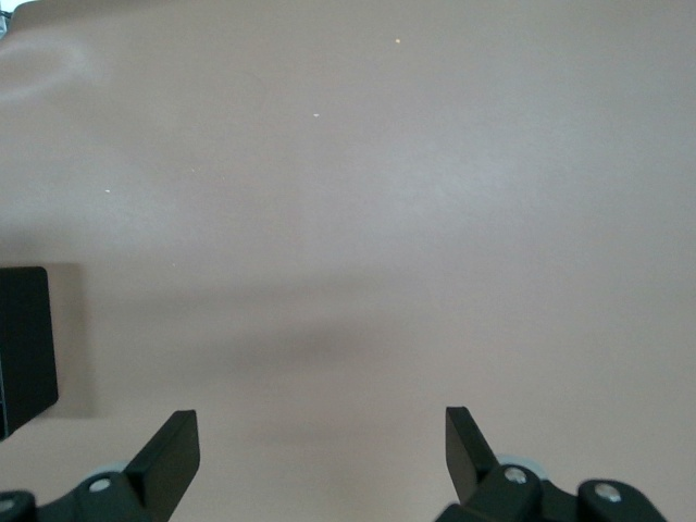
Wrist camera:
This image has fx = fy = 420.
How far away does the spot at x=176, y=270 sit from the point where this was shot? 63.8 centimetres from the camera.
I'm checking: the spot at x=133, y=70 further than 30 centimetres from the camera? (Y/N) Y.
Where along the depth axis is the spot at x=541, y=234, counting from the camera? Roughly 58.3 centimetres.
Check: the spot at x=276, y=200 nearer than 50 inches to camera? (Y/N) Y.
